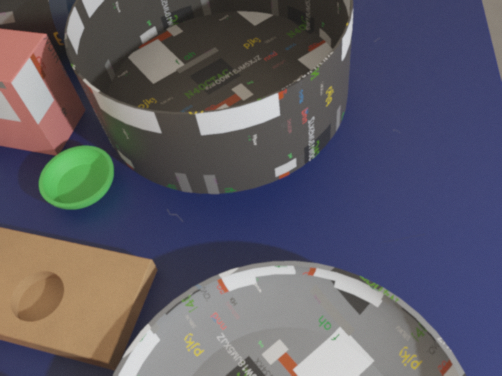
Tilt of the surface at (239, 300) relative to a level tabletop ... 32°
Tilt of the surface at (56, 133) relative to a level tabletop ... 90°
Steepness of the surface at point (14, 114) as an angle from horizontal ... 90°
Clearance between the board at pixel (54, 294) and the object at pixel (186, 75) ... 0.059 meters
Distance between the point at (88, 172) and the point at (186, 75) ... 0.110 meters
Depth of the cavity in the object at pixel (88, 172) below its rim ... 0.011 meters
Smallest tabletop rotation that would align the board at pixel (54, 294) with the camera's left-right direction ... 16°
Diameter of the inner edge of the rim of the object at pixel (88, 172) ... 0.047 meters
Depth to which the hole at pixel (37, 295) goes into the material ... 0.010 meters
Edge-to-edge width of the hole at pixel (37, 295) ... 0.032 meters
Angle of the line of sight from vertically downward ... 35°
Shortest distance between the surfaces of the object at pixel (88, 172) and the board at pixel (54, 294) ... 0.024 meters
